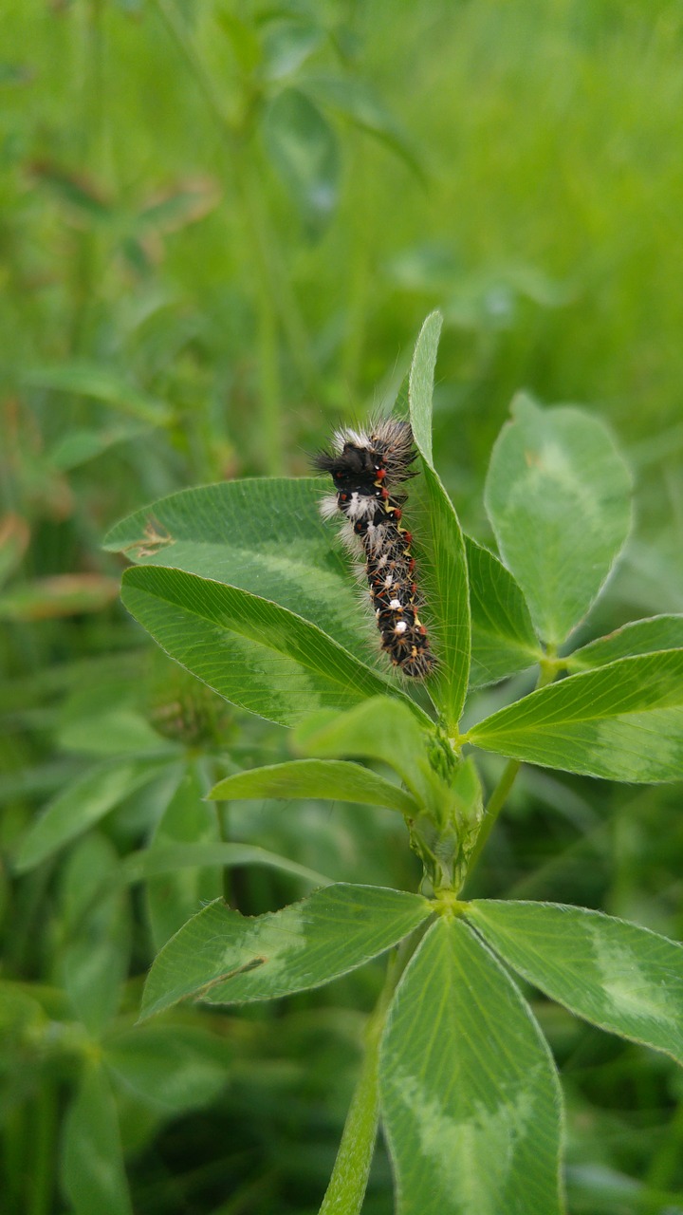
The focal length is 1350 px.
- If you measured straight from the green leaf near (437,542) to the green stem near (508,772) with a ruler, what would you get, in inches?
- 1.0 inches
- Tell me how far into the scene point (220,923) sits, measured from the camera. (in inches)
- 5.2 inches
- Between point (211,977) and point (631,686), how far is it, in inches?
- 1.9 inches
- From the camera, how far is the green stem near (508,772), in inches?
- 5.6 inches
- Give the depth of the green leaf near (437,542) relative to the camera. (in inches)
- 5.5 inches
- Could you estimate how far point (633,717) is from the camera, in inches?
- 5.1 inches
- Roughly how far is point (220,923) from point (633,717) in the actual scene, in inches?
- 1.8 inches
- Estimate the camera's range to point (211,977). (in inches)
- 5.0 inches
